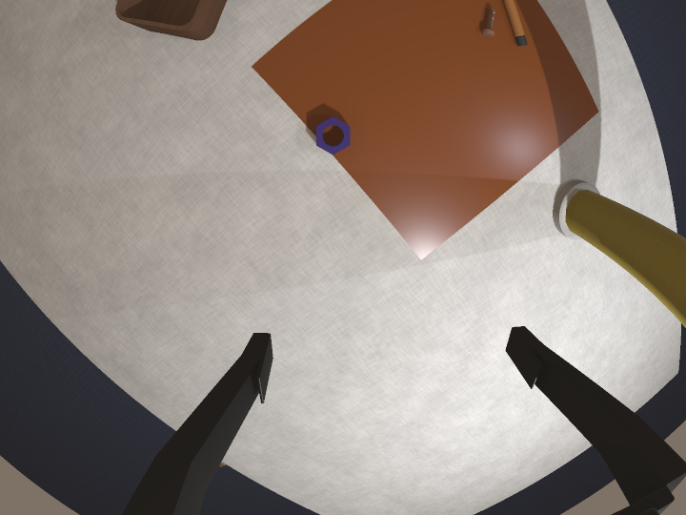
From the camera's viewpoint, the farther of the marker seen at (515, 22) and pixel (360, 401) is pixel (360, 401).
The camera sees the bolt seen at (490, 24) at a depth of 34.1 cm.
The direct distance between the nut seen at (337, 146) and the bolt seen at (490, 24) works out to 25.0 cm.
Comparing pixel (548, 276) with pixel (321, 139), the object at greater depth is pixel (548, 276).
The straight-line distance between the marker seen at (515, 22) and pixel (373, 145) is 25.1 cm.
